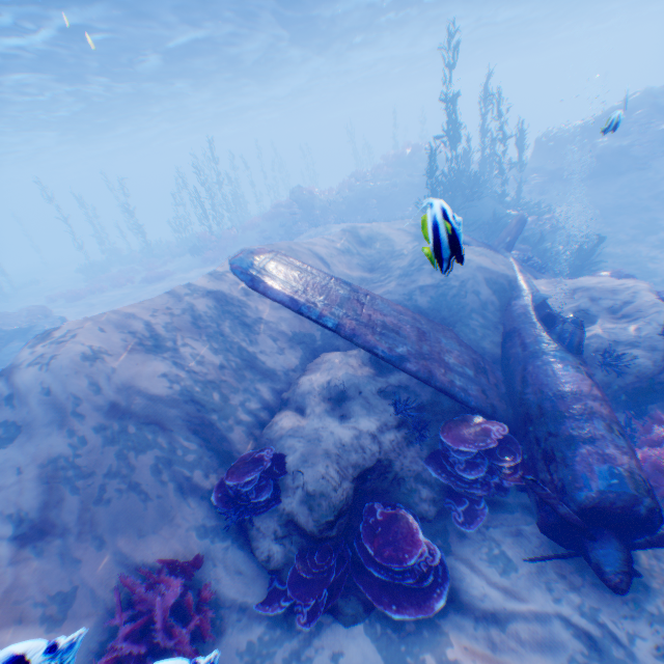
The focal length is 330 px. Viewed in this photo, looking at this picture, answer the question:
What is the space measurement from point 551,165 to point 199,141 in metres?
63.3

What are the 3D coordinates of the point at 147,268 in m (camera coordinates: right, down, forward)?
(-15.28, -5.29, 27.55)

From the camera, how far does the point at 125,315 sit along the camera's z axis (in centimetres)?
688

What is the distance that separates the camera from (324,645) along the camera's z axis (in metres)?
4.46

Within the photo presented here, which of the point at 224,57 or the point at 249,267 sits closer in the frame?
the point at 249,267

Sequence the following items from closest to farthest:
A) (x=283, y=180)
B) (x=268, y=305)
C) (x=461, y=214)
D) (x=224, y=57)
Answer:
(x=268, y=305)
(x=461, y=214)
(x=224, y=57)
(x=283, y=180)

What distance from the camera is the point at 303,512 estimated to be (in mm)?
4996

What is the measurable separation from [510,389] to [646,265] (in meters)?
12.0

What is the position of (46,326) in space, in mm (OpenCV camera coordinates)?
(-14044, -280, 16312)

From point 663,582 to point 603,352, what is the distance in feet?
13.5

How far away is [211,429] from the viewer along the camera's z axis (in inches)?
247

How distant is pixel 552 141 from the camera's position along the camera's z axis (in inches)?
839

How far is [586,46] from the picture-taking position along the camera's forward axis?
61.0 metres

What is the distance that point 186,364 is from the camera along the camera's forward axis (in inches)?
263

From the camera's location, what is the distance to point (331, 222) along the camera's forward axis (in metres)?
23.4

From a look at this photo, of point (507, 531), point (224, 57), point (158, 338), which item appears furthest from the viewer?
point (224, 57)

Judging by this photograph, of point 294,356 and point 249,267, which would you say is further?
point 294,356

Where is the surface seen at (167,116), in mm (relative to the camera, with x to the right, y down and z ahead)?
(-18296, -23952, 36938)

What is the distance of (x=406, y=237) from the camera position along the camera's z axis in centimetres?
1356

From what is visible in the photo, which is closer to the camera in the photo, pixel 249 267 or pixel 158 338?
pixel 249 267

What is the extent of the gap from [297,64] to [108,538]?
36031 mm

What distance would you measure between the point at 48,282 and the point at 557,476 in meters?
44.1

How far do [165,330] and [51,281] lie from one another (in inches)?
1477
